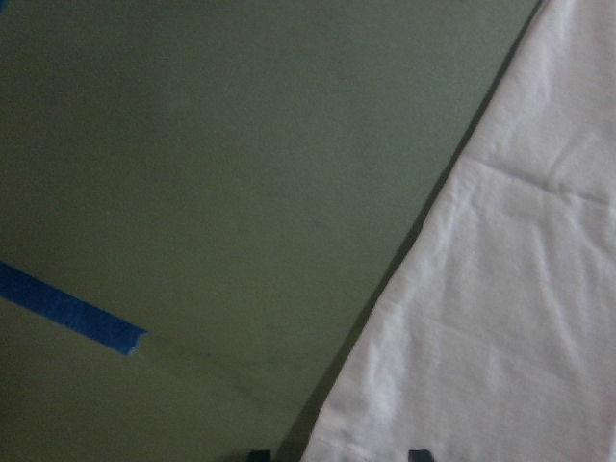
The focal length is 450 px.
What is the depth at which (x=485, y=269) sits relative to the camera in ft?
0.541

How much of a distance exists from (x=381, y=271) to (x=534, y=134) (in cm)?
7.8

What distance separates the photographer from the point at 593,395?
17.0 centimetres

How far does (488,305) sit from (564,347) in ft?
0.116

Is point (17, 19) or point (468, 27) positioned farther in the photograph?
point (468, 27)

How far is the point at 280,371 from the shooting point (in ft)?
0.508

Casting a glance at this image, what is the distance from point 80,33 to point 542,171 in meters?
0.169

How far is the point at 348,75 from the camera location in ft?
0.520

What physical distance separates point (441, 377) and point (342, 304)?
0.045 metres

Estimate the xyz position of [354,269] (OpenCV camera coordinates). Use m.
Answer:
(0.016, 0.013, 0.158)

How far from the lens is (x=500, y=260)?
16.6 cm

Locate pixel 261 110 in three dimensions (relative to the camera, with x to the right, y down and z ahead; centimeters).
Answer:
(-1.6, -4.3, 15.4)

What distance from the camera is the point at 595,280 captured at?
0.171 metres

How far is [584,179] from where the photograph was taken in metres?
0.170

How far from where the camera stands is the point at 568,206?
6.66 inches

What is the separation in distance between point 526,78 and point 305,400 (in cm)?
14.3

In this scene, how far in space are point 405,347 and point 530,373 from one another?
0.165 ft

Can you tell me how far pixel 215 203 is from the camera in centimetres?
15.2

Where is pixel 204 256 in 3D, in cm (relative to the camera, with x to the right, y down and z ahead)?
(-3.5, 0.8, 15.1)
